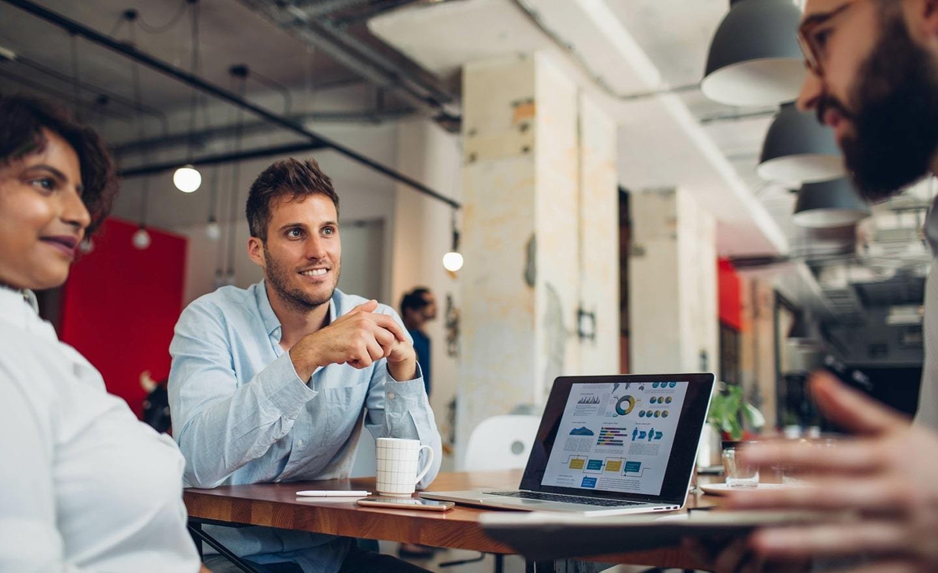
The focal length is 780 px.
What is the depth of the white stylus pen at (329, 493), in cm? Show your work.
Edge pixels: (295, 494), (371, 494)
Physical size parallel to the image plane ≈ 14.1 cm
Size in the image = 371 - 295 = 76 px
Depth = focal length * physical size / size in the image = 780 * 14.1 / 76 = 144.7 cm
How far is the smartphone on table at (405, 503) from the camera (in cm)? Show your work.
Edge pixels: (357, 500), (454, 506)
Physical size parallel to the image plane ≈ 16.4 cm
Size in the image = sqrt((454 - 357)^2 + (506 - 500)^2) = 97 px
Depth = focal length * physical size / size in the image = 780 * 16.4 / 97 = 131.9 cm
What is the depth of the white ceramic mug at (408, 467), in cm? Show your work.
Edge pixels: (404, 438), (404, 497)
Physical size parallel to the image plane ≈ 11.4 cm
Size in the image = 497 - 438 = 59 px
Depth = focal length * physical size / size in the image = 780 * 11.4 / 59 = 150.7 cm
